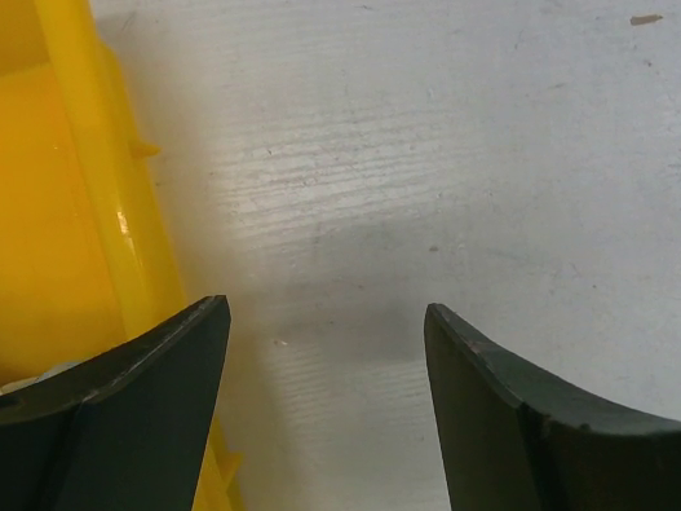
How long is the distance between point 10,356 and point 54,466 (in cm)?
17.9

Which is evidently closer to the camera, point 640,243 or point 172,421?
point 172,421

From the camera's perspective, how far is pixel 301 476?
21.2 centimetres

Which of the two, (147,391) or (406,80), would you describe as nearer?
(147,391)

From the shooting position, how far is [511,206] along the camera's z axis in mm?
205

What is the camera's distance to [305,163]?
20.5cm

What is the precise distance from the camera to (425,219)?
8.09 inches

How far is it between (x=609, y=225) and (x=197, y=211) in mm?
167

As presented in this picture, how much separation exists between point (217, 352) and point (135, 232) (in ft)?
0.142

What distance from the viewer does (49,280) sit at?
208mm

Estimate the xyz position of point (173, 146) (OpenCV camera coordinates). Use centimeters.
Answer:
(-6.7, -4.4, 20.5)

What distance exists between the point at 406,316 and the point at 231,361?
7.4cm

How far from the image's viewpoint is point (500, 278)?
0.678ft

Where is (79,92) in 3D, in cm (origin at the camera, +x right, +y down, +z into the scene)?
(-7.5, -4.7, 14.5)

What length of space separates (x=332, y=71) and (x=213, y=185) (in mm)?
66

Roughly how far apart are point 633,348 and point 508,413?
0.165 metres

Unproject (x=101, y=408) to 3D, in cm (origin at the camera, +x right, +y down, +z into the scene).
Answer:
(-3.6, 2.3, 7.6)

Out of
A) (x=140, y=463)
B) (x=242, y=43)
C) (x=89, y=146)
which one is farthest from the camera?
(x=242, y=43)

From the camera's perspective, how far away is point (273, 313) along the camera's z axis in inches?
8.21

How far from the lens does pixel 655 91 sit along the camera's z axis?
7.92 inches

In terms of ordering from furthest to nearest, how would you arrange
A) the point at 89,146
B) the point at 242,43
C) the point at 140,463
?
1. the point at 242,43
2. the point at 89,146
3. the point at 140,463

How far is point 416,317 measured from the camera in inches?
8.18

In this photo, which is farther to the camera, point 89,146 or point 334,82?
point 334,82
